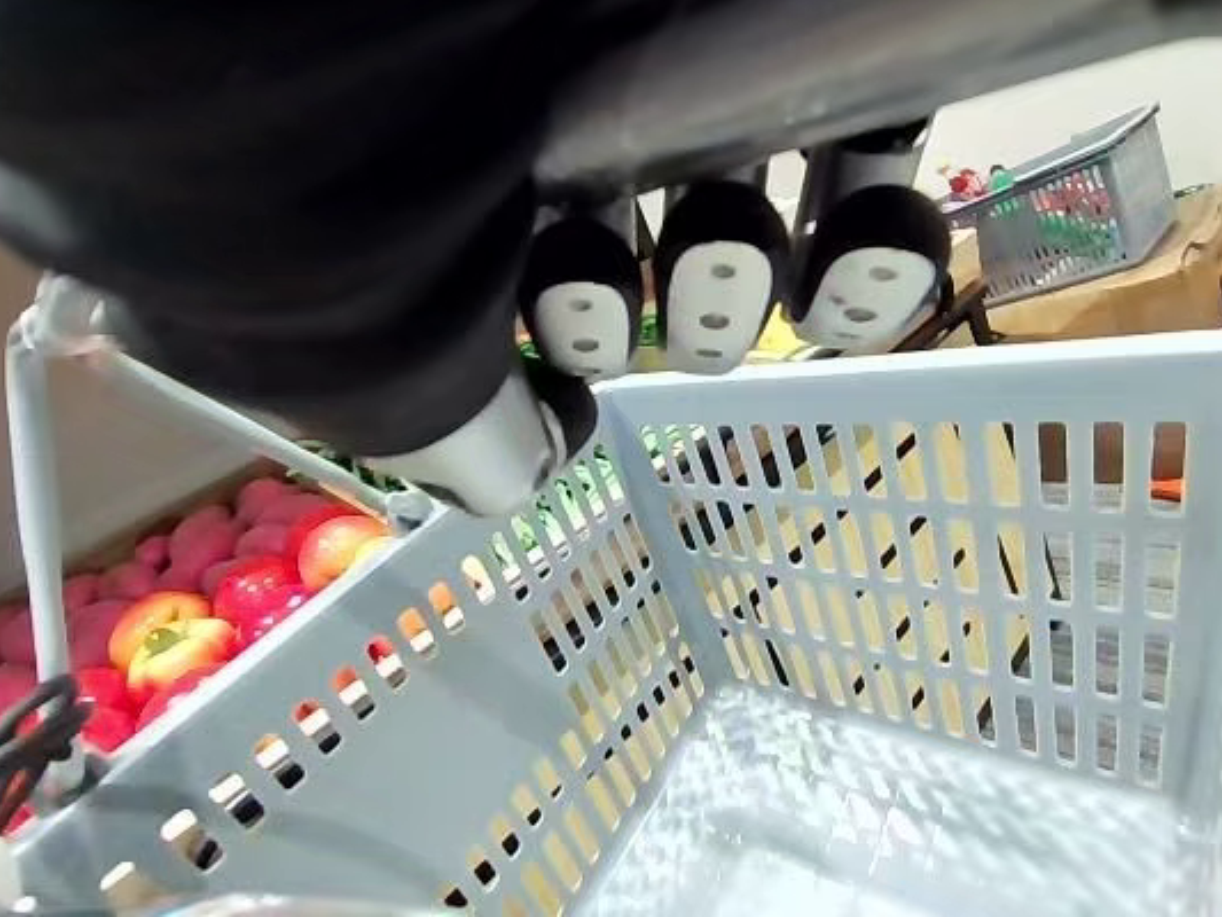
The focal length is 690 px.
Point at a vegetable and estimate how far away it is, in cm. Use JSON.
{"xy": [161, 608], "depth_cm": 63.7}
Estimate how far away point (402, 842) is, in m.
0.256
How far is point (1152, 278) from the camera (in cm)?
114.8
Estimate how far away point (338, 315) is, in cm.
6.5
